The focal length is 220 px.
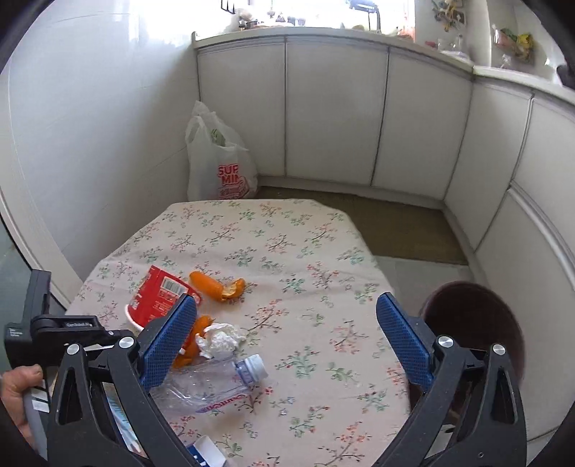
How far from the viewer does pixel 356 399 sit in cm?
21.0

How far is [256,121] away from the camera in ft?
2.849

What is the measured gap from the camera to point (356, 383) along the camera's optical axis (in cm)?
22.7

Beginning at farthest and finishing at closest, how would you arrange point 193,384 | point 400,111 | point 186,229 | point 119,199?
point 400,111 > point 119,199 > point 186,229 > point 193,384

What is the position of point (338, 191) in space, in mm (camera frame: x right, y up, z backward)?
(248, 208, -1041)

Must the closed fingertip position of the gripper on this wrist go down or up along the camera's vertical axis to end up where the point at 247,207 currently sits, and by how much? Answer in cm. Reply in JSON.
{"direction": "up", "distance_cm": 10.1}

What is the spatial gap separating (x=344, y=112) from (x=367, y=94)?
0.422 ft

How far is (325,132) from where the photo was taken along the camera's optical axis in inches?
33.66

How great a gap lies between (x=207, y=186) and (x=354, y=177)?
65.0cm

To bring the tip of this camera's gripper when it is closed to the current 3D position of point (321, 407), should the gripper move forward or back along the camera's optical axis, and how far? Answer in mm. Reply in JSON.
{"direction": "forward", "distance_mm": 76}

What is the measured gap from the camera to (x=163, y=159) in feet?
2.328

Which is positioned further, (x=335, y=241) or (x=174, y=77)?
(x=174, y=77)

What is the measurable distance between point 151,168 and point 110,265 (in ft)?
1.410

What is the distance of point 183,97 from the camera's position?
28.18 inches

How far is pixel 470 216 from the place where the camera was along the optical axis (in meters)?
0.669

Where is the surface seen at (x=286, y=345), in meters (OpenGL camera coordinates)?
(-0.001, -0.150, -0.274)

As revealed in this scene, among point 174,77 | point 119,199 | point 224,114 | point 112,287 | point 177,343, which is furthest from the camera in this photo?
point 224,114

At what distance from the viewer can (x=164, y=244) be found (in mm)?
424

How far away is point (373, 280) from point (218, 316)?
0.860 feet

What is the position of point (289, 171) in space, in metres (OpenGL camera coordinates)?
(0.009, 0.294, -1.010)

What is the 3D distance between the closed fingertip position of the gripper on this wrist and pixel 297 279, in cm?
23.4

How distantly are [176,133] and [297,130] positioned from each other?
0.504 m

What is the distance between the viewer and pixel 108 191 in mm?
488

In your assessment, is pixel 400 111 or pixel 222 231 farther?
pixel 400 111

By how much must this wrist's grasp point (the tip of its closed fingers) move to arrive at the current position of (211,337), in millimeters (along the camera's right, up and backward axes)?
(-98, -94, -120)

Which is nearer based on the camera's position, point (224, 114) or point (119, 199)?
point (119, 199)

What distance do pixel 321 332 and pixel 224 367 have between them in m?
0.142
